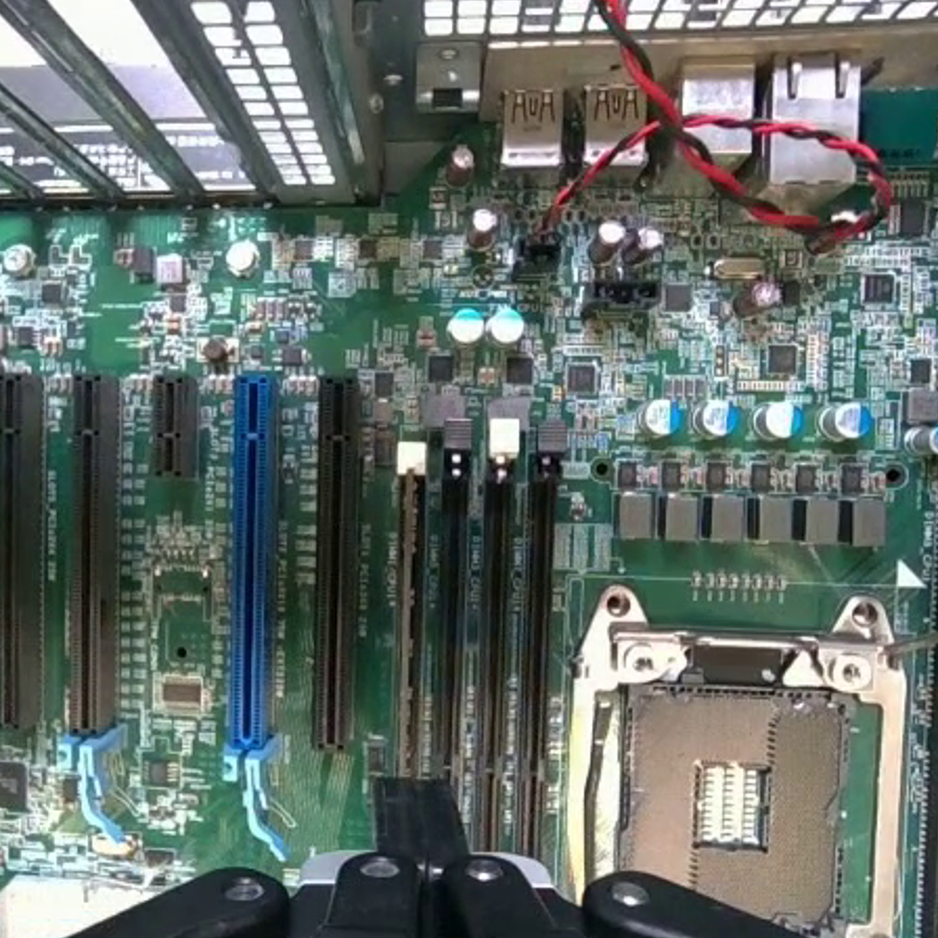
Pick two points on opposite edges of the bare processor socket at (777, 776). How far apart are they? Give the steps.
Real size ~ 7.7 cm
Opposite edges: (570, 767), (902, 782)
Apparent size = sqrt((902 - 570)**2 + (782 - 767)**2) = 332 px
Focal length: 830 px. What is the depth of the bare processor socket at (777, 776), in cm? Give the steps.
Distance from the camera = focal length * real size / apparent size = 830 * 7.7 / 332 = 19.2 cm
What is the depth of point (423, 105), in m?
0.17
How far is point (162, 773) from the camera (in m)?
0.21
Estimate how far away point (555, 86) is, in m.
0.18
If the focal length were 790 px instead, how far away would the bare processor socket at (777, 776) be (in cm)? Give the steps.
Distance from the camera = focal length * real size / apparent size = 790 * 7.7 / 332 = 18.3 cm
